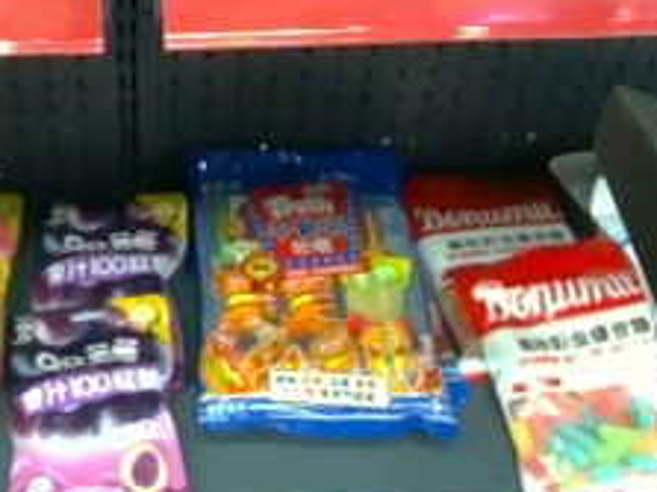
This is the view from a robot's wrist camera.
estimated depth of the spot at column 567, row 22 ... 12.4in.
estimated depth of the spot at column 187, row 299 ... 26.7in.
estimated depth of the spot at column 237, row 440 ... 24.4in.
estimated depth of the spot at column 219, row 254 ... 26.6in.
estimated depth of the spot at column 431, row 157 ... 31.8in.
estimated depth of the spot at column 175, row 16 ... 11.2in.
